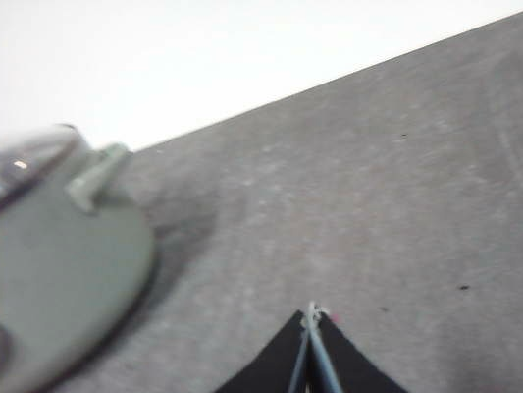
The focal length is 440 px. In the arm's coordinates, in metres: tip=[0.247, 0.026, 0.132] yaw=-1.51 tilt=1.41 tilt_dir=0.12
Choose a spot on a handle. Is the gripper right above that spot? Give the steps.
Handle: at (95, 172)
Going straight down, the gripper lands: below the image
Error right in the image ≈ -0.168 m
Error up in the image ≈ 0.208 m
Image right, in the arm's axes = (cos(yaw), sin(yaw)) = (cos(-1.51), sin(-1.51)) = (0.061, -0.998)
Image up, in the arm's axes = (-sin(yaw), cos(yaw)) = (0.998, 0.061)
Move = error right × image right + error up × image up = -0.168 × (0.061, -0.998) + 0.208 × (0.998, 0.061) = (0.197, 0.180) m
Target = tip + move = (0.247, 0.026) + (0.197, 0.180) = (0.444, 0.206) m
Length of the move = √(0.197² + 0.180²) = 0.267 m
Lined up (within 0.02 m)? 0.267 ≥ 0.02, so no
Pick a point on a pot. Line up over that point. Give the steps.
Pot: at (61, 266)
Going straight down, the gripper lands: below the image
Error right in the image ≈ -0.200 m
Error up in the image ≈ 0.157 m
Image right, in the arm's axes = (cos(yaw), sin(yaw)) = (cos(-1.51), sin(-1.51)) = (0.061, -0.998)
Image up, in the arm's axes = (-sin(yaw), cos(yaw)) = (0.998, 0.061)
Move = error right × image right + error up × image up = -0.200 × (0.061, -0.998) + 0.157 × (0.998, 0.061) = (0.144, 0.209) m
Target = tip + move = (0.247, 0.026) + (0.144, 0.209) = (0.391, 0.235) m
Length of the move = √(0.144² + 0.209²) = 0.254 m
Lined up before moving (within 0.02 m)? 0.254 ≥ 0.02, so no
